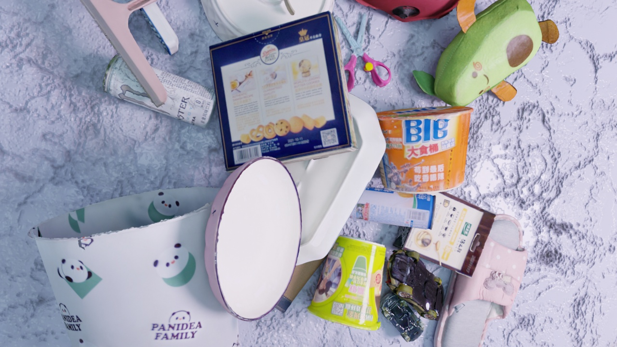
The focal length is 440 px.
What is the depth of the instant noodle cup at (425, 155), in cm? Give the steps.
Opposite edges: (377, 116), (470, 116)
Physical span ≈ 14.0 cm
Apparent span = 470 - 377 = 93 px
Depth = focal length × physical span / apparent span = 440 × 14.0 / 93 = 66.2 cm
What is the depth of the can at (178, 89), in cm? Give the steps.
Opposite edges: (105, 71), (213, 109)
Physical span ≈ 16.0 cm
Apparent span = √((213 - 105)² + (109 - 71)²) = 114 px
Depth = focal length × physical span / apparent span = 440 × 16.0 / 114 = 61.8 cm
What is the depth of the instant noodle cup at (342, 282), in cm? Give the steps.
Opposite edges: (363, 240), (342, 324)
Physical span ≈ 13.1 cm
Apparent span = √((363 - 342)² + (324 - 240)²) = 87 px
Depth = focal length × physical span / apparent span = 440 × 13.1 / 87 = 66.3 cm
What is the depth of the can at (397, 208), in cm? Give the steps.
Opposite edges: (357, 202), (432, 212)
Physical span ≈ 11.6 cm
Apparent span = √((432 - 357)² + (212 - 202)²) = 76 px
Depth = focal length × physical span / apparent span = 440 × 11.6 / 76 = 67.2 cm
